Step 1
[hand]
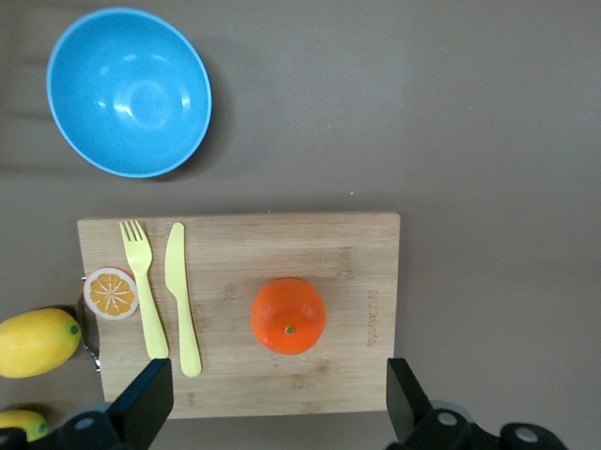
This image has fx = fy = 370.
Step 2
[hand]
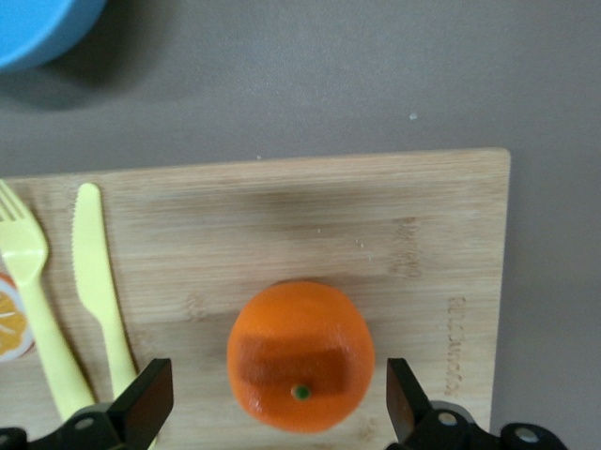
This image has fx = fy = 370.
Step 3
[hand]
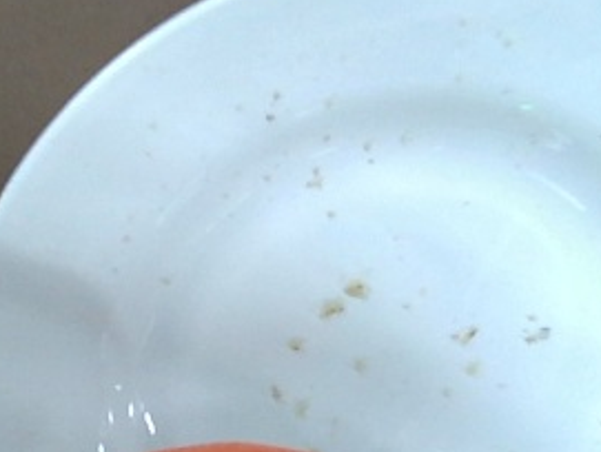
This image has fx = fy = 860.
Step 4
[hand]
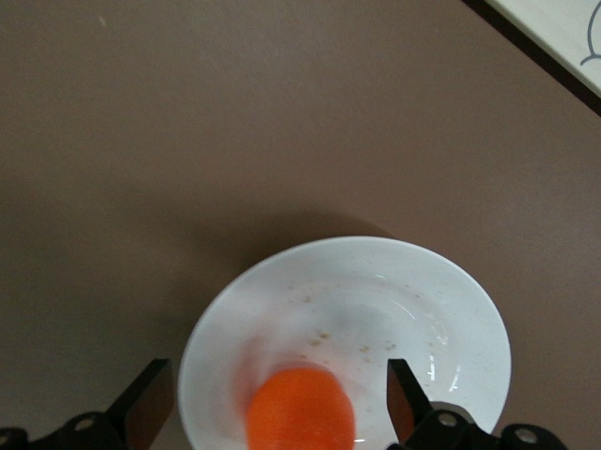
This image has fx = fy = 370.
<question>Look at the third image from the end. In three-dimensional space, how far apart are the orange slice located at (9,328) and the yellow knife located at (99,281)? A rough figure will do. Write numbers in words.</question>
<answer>sixty-three millimetres</answer>
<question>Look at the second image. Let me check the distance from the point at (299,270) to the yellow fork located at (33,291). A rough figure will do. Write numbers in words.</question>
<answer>one hundred fifty-two millimetres</answer>
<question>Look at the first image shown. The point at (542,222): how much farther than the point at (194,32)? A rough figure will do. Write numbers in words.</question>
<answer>fifty-six millimetres</answer>
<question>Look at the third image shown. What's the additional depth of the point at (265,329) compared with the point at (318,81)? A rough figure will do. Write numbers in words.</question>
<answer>thirty-three millimetres</answer>
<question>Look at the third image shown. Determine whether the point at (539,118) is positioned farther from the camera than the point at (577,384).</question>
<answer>nope</answer>
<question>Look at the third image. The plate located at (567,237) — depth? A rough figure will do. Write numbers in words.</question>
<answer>two hundred nineteen millimetres</answer>
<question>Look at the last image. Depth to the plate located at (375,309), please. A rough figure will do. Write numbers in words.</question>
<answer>two hundred fifty-three millimetres</answer>
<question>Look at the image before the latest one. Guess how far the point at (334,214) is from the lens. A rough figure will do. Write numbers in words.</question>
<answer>two hundred fifteen millimetres</answer>
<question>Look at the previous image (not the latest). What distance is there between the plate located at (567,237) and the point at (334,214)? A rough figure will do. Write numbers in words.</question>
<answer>fifty-nine millimetres</answer>
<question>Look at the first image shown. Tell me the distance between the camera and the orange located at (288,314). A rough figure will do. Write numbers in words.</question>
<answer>three hundred thirty-eight millimetres</answer>
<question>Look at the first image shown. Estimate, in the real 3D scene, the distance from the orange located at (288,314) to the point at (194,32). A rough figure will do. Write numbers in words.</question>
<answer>two hundred eighty-two millimetres</answer>
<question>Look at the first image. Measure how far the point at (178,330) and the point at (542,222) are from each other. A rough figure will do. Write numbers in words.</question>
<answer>four hundred eighteen millimetres</answer>
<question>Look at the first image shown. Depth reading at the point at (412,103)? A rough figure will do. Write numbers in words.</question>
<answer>three hundred sixty-six millimetres</answer>
